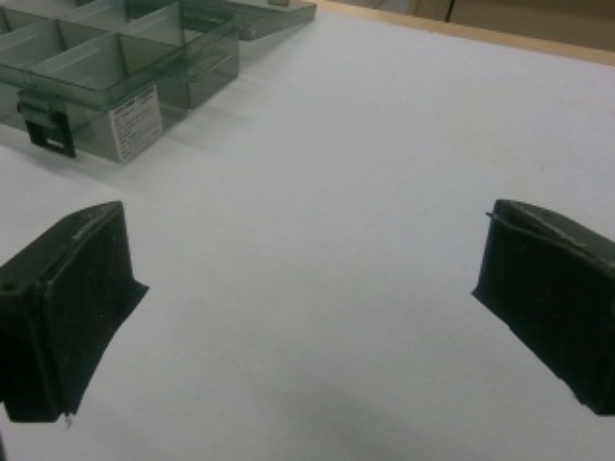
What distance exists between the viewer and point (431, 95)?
0.291 metres

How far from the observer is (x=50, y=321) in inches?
2.42

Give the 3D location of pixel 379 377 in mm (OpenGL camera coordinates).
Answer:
(24, -49, -141)

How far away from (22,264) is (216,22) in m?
0.255

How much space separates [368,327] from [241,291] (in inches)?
1.97

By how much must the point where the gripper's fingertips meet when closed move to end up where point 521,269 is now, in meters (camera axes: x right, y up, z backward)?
(0.042, -0.001, 0.026)

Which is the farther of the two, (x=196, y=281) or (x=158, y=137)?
(x=158, y=137)

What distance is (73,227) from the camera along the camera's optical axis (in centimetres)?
7.6

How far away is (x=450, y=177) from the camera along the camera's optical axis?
22.5cm

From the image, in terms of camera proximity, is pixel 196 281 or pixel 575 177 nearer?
pixel 196 281

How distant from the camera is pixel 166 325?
0.149m

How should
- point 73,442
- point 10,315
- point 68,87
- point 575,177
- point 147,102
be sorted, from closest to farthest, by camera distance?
point 10,315, point 73,442, point 68,87, point 147,102, point 575,177

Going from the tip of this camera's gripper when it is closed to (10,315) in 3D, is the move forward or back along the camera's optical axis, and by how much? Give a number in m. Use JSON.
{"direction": "back", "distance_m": 0.055}

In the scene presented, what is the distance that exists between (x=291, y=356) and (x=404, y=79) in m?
0.235

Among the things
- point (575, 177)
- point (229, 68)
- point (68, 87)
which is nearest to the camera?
point (68, 87)

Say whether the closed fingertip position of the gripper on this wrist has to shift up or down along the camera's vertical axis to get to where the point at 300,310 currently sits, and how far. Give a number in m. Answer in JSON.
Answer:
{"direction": "down", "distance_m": 0.024}

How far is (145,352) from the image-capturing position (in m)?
0.141

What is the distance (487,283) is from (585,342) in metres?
0.024

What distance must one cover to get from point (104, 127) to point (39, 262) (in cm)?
15.0

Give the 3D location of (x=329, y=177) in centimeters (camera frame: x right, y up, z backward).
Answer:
(1.1, 2.7, -21.8)

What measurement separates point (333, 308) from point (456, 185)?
10.3cm

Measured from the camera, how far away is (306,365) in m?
0.143

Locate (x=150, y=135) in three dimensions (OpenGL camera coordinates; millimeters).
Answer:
(-86, 52, -224)

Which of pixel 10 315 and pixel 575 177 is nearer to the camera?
pixel 10 315

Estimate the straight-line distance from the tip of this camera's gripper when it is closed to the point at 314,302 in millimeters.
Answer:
53

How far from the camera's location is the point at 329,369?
0.467 ft

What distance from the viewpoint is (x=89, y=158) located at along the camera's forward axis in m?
0.216
